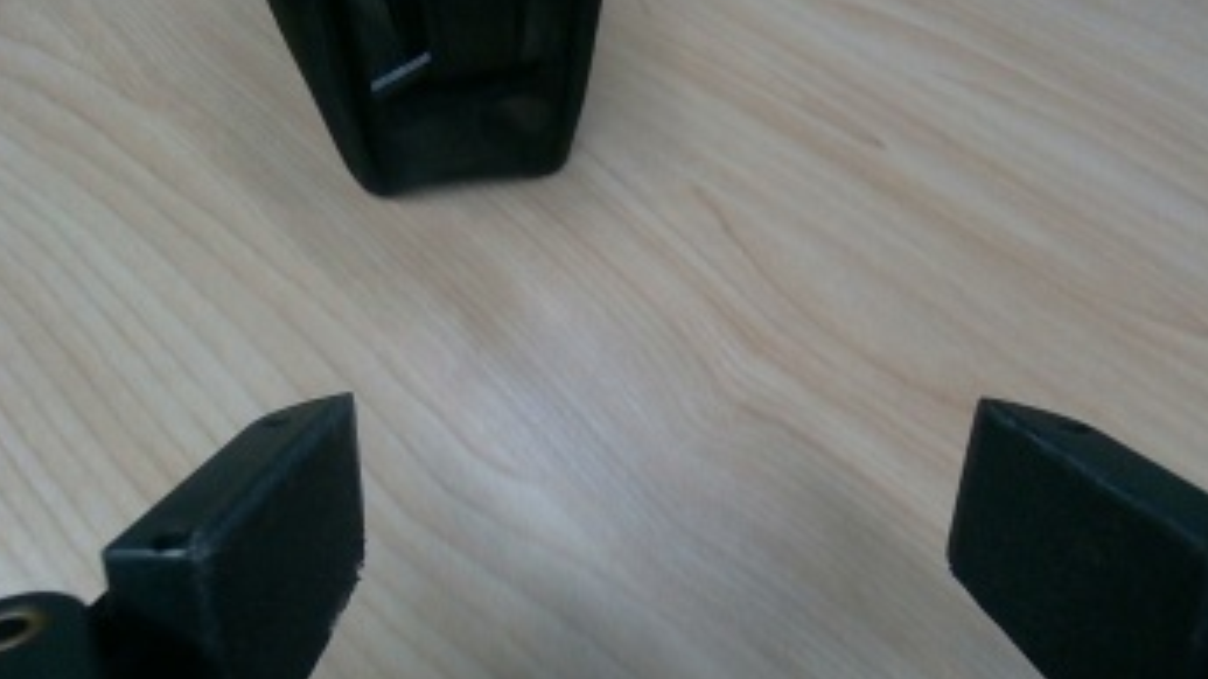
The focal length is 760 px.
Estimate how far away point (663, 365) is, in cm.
17.7
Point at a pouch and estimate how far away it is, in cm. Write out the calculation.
Location: (442, 78)
Endpoints: (313, 91), (582, 91)
Apparent span = 582 - 313 = 269 px
Actual span ≈ 6.4 cm
Depth = focal length × actual span / apparent span = 760 × 6.4 / 269 = 18.1 cm
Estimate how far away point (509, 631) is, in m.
0.14
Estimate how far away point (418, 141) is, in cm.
18.7
